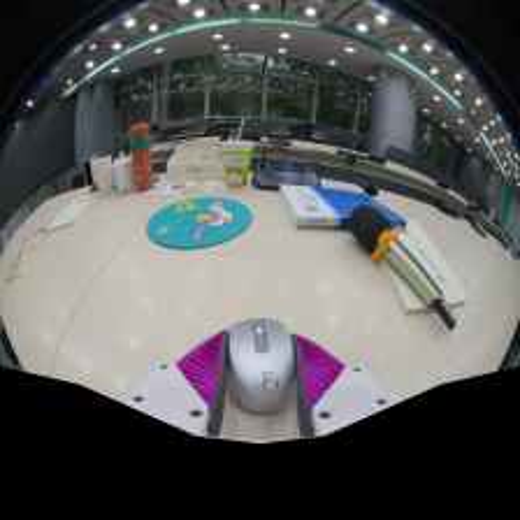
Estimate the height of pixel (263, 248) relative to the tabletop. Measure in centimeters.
0.0
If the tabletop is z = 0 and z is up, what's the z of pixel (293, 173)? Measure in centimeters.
4.1
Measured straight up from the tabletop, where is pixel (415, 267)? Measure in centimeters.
4.5
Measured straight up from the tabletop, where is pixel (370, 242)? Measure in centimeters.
3.2
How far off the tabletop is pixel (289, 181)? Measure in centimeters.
2.4
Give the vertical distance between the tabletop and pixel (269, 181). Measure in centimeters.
2.1
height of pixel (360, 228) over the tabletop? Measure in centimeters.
4.5
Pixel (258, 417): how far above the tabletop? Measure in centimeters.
0.0
